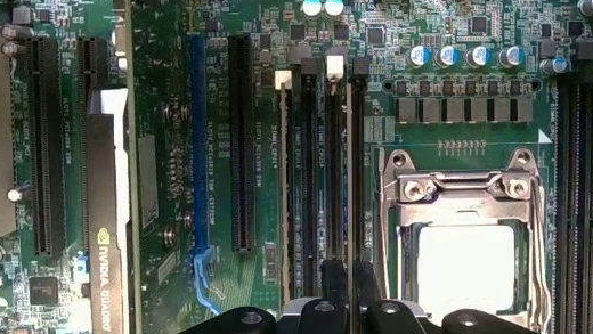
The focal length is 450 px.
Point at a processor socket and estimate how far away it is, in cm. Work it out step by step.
Location: (461, 253)
Edge pixels: (378, 242), (544, 240)
Size in pixels = √((544 - 378)² + (242 - 240)²) = 166 px
Physical size ≈ 7.4 cm
Distance = focal length · physical size / size in pixels = 450 · 7.4 / 166 = 20.1 cm
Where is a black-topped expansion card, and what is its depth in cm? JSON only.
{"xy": [108, 234], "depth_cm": 12.3}
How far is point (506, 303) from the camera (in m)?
0.195
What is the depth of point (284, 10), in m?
0.192
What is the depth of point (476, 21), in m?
0.195
